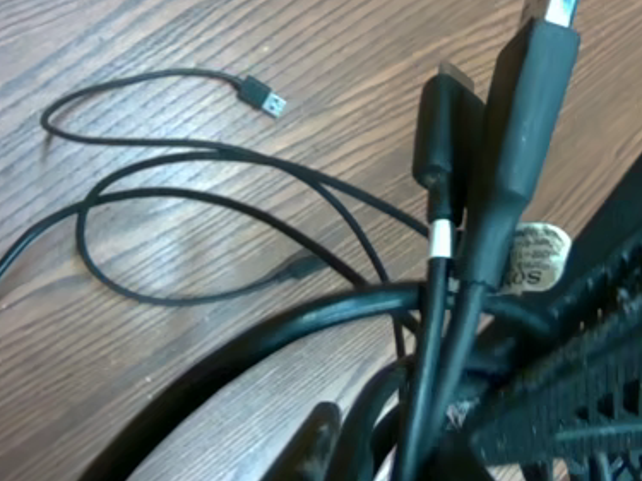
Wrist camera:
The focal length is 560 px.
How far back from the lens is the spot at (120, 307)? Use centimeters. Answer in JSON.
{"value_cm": 34.6}

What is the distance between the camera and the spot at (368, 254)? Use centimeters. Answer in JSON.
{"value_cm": 39.8}

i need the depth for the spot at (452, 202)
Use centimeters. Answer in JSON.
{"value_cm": 9.0}

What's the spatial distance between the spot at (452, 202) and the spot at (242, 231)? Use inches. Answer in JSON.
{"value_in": 11.4}

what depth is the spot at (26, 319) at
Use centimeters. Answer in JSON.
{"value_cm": 33.1}

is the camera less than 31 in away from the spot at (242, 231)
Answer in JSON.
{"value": true}

